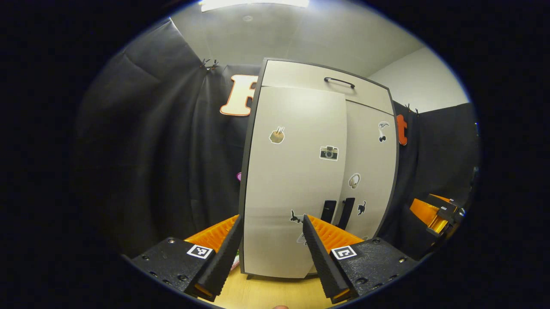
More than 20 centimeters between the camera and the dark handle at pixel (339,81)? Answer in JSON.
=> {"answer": true}
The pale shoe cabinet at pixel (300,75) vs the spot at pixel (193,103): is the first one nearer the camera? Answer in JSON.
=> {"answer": true}
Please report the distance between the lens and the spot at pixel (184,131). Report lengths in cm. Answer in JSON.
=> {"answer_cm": 59.4}
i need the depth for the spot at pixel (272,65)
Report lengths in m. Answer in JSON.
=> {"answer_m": 0.400}
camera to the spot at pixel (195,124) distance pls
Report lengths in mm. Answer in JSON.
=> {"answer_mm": 657}
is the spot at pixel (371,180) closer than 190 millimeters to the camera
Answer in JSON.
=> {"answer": false}
